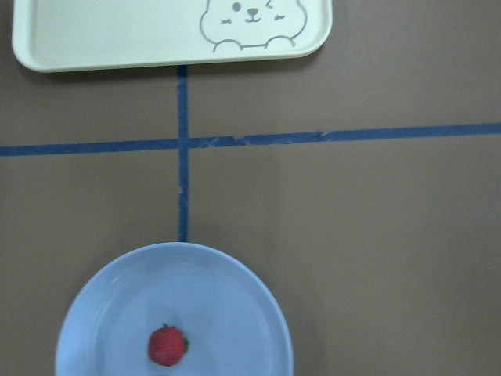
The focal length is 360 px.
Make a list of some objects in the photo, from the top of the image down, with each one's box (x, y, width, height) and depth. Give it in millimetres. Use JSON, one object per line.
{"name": "white tray", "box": [13, 0, 320, 72], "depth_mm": 358}
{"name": "blue plate", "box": [56, 243, 238, 133], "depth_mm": 324}
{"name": "red strawberry", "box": [148, 324, 41, 43], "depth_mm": 312}

